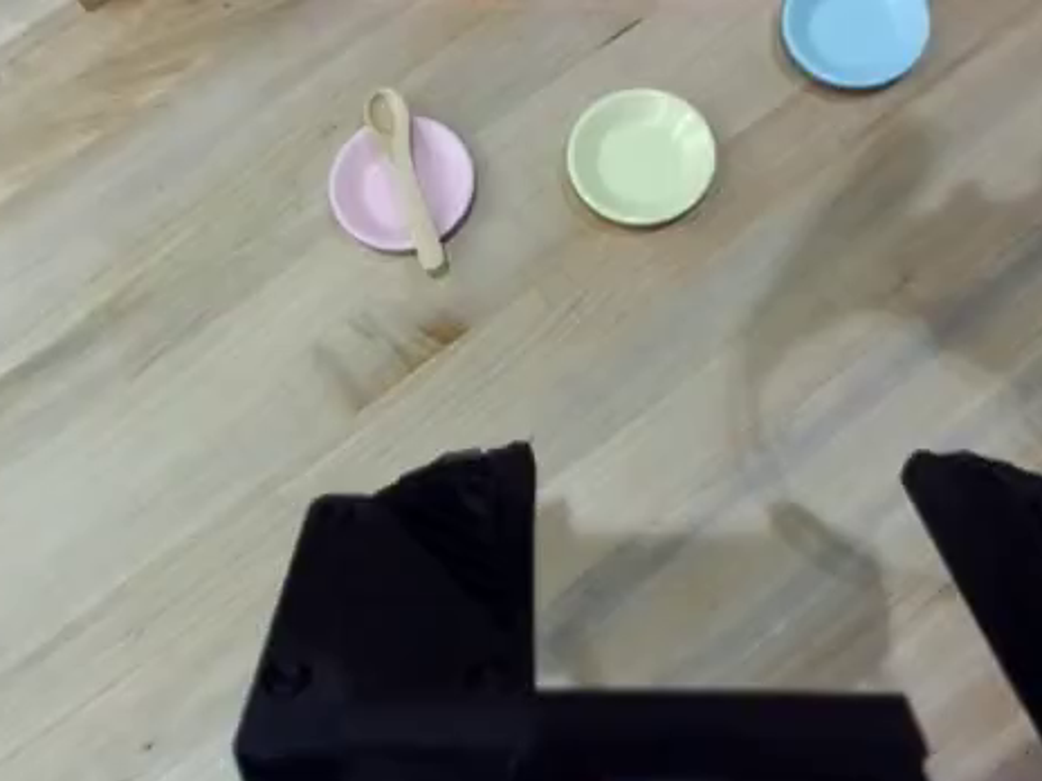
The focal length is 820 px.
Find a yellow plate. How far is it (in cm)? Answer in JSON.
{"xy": [641, 142], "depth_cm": 44.8}
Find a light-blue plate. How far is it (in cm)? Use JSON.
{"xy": [854, 41], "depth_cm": 45.3}
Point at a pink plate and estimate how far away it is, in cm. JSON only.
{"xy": [360, 180], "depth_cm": 45.1}
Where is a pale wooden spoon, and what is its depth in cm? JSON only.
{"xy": [387, 113], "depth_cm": 46.3}
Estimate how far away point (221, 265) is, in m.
0.451
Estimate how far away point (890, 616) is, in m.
0.393
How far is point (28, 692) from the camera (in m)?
0.408
